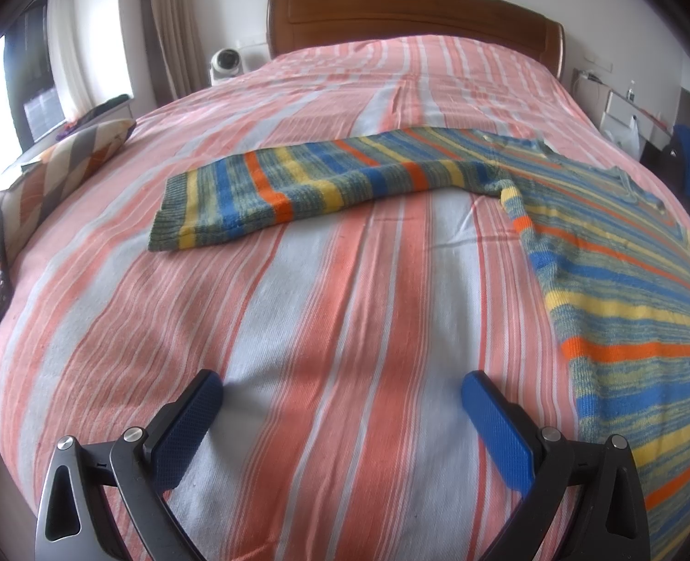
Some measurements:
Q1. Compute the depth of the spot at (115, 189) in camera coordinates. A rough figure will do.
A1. About 20 cm.

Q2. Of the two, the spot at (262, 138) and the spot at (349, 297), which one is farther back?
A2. The spot at (262, 138).

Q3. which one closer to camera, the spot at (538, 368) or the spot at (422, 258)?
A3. The spot at (538, 368).

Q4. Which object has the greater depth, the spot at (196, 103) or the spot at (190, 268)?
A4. The spot at (196, 103).

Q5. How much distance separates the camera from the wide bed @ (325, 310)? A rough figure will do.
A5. About 11 cm.

